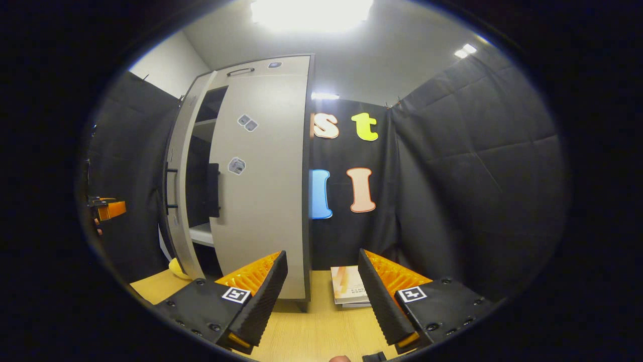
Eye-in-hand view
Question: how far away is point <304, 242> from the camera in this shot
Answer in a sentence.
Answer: It's 37.0 cm away.

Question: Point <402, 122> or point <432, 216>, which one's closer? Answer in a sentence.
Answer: It looks like point <432, 216> is nearer.

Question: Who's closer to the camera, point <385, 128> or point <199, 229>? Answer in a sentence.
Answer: That would be point <199, 229>.

